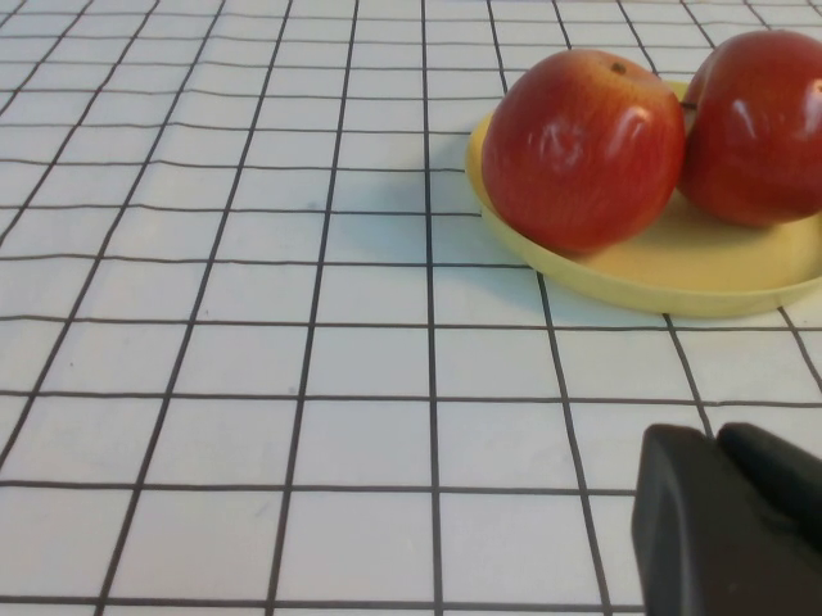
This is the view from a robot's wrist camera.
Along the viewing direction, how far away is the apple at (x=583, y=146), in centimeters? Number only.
29.5
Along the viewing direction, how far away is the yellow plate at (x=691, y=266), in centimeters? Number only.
33.9
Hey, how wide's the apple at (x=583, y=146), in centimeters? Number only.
7.8
